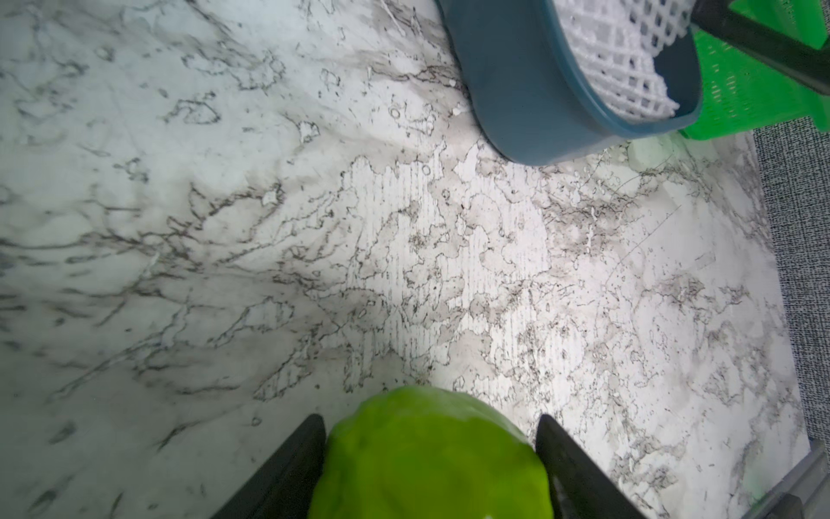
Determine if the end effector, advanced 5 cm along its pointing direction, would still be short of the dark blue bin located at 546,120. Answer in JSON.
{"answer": true}
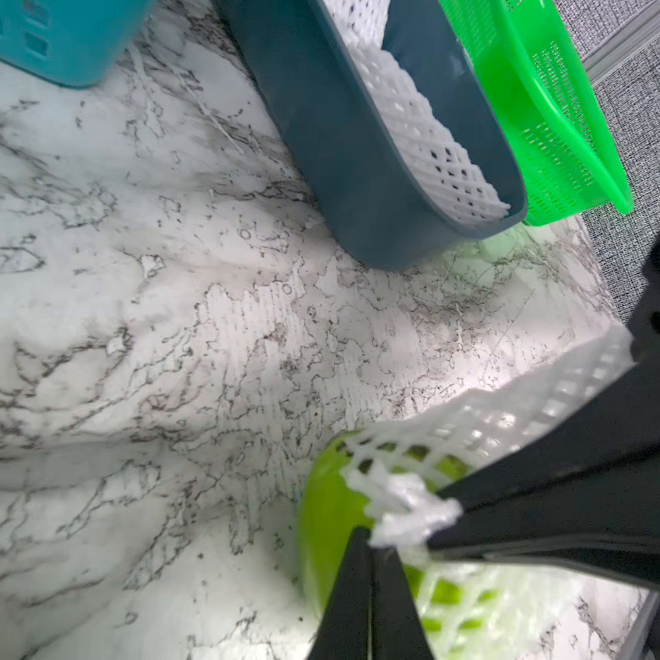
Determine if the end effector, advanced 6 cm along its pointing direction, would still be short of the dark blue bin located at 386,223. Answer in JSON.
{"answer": true}
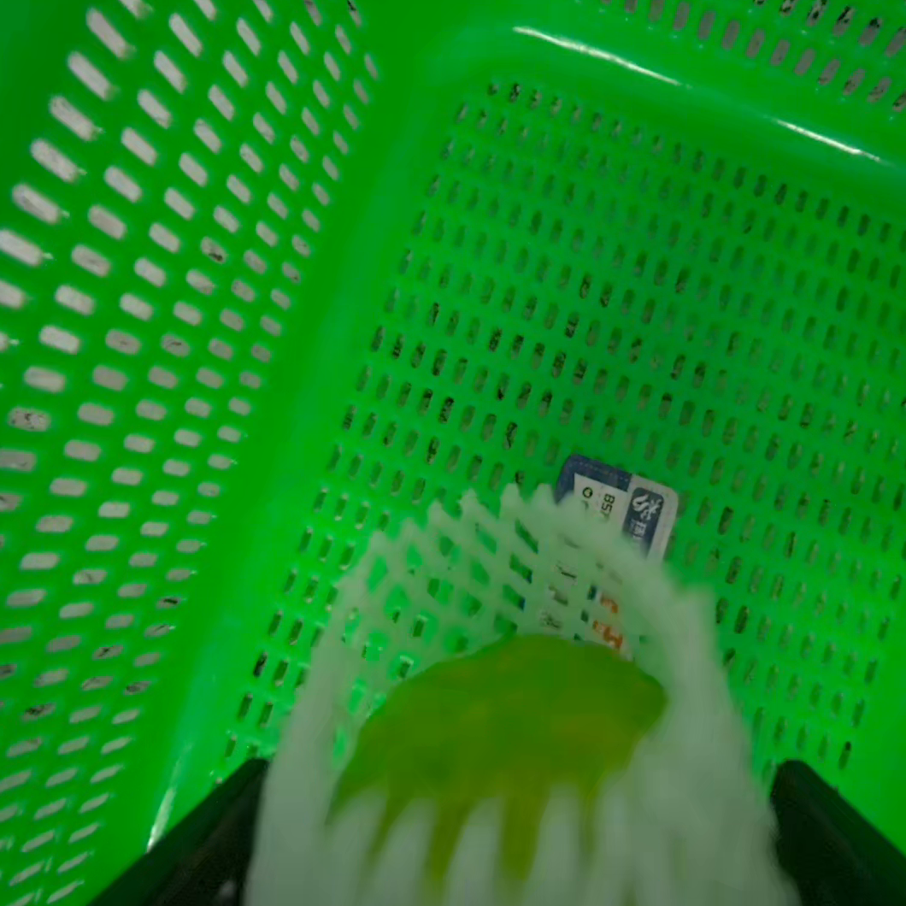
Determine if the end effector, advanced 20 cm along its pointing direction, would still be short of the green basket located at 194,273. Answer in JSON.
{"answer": false}
